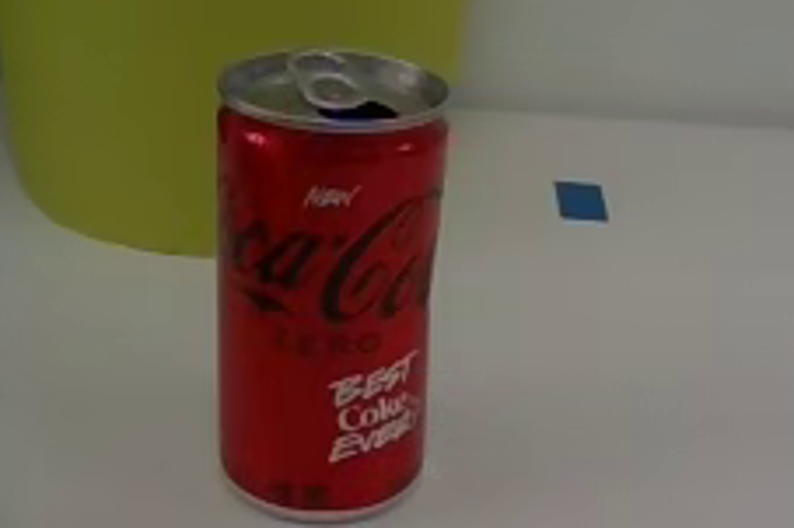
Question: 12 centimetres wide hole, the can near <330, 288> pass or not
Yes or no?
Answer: Yes.

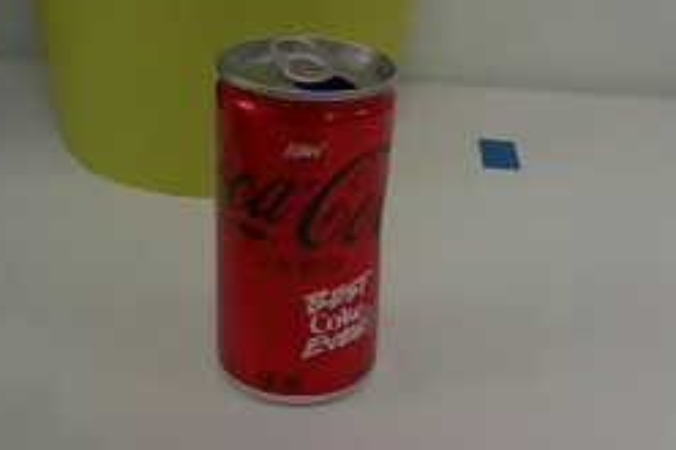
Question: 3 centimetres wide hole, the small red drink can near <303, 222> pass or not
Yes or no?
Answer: No.

